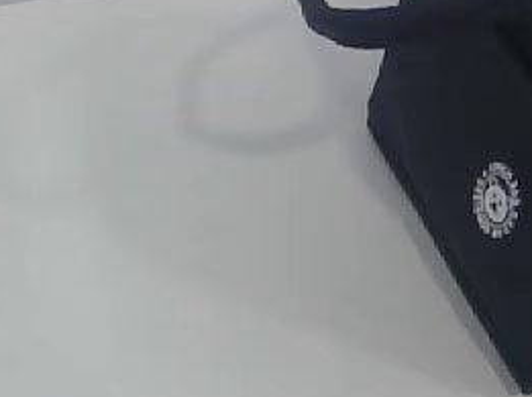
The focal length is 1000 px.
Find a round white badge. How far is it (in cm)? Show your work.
Position in the image: (498, 198)
Endpoints: (497, 161), (497, 237)
Span in pixels = 237 - 161 = 76 px
Real span ≈ 3.7 cm
Distance from the camera = focal length × real span / span in pixels = 1000 × 3.7 / 76 = 48.7 cm
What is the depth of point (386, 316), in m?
0.512
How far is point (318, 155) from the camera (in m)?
0.604
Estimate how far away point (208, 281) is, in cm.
52.8
